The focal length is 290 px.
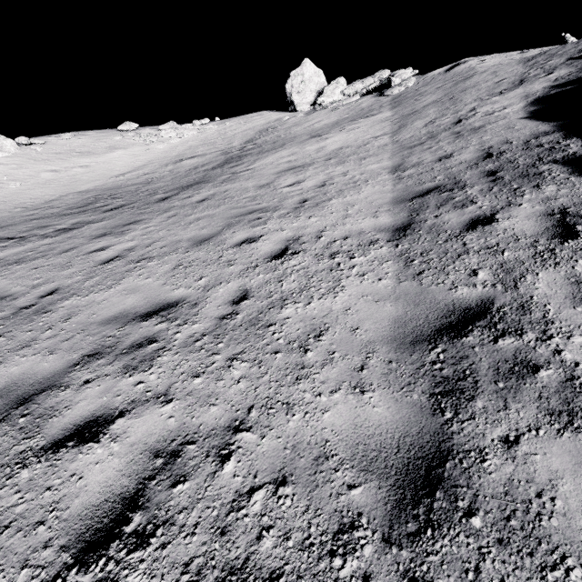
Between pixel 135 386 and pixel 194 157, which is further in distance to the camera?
pixel 194 157

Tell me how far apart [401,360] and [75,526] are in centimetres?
296

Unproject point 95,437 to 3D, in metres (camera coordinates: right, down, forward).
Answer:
(-1.82, 1.37, 2.71)

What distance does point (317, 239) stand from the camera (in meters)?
5.50

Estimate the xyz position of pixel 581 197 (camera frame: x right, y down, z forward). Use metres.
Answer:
(4.46, -1.43, 4.46)

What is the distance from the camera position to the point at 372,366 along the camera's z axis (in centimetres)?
292

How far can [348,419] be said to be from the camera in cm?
247

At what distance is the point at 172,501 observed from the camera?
7.02 ft

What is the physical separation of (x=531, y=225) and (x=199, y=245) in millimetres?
5847

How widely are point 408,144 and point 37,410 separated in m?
11.4

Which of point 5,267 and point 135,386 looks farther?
point 5,267

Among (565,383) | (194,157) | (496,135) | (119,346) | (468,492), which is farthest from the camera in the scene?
(194,157)

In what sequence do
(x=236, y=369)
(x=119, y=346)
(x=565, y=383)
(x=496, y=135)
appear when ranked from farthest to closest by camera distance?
(x=496, y=135) → (x=119, y=346) → (x=236, y=369) → (x=565, y=383)

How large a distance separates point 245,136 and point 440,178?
1646 cm

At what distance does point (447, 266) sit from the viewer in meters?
3.96

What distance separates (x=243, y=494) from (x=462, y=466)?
1556mm

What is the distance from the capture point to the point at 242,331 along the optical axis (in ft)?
12.2

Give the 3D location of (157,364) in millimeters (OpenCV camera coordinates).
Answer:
(-1573, 864, 3436)

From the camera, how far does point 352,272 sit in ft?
14.4

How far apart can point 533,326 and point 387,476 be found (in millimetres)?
2125

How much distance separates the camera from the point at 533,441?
2.04 meters

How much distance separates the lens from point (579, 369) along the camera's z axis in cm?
241

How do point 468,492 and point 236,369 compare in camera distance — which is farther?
point 236,369
